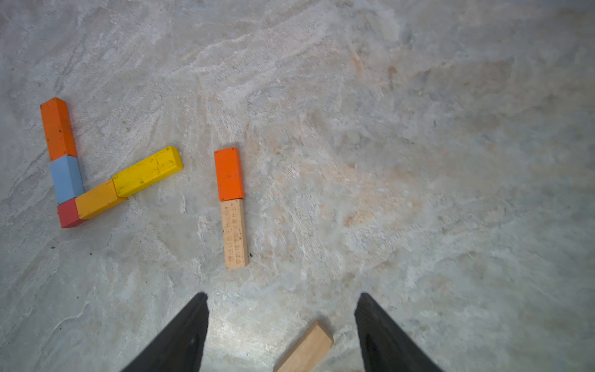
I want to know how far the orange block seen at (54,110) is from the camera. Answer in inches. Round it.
Roughly 12 in from the viewpoint.
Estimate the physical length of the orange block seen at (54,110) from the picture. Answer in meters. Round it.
around 0.09 m
